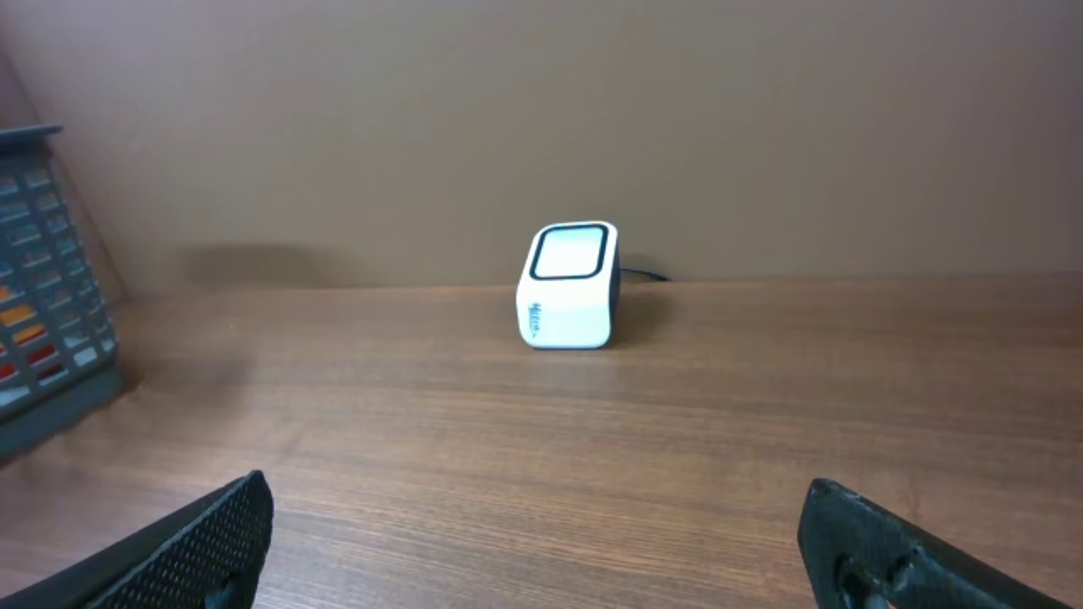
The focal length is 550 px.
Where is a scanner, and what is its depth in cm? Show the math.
Pixel: (567, 286)
Opposite edges: (518, 285), (618, 285)
Size in pixels = 618 - 518 = 100 px
Real size ≈ 9.4 cm
Distance from the camera = focal length · real size / size in pixels = 550 · 9.4 / 100 = 51.7 cm
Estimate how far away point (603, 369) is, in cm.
48.1
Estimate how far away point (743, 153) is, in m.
0.546
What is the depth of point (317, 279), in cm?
80.7
